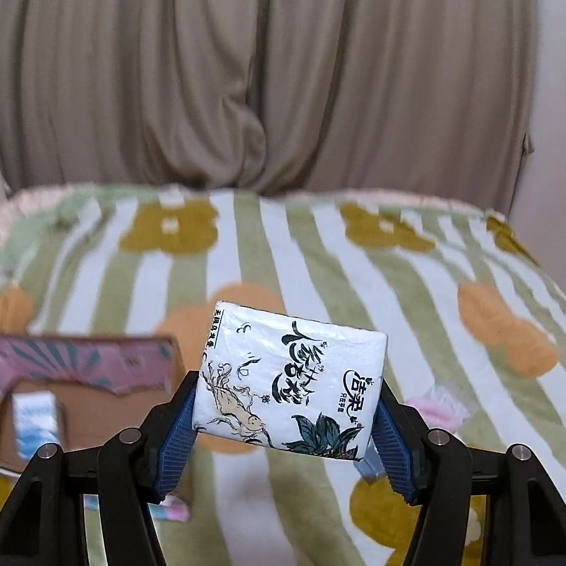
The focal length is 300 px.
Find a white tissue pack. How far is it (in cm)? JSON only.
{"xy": [297, 385], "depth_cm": 9.5}
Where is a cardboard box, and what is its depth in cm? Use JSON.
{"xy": [106, 385], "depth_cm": 32.9}
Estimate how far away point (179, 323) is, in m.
0.461
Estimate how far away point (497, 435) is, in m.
0.340
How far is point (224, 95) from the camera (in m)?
0.732
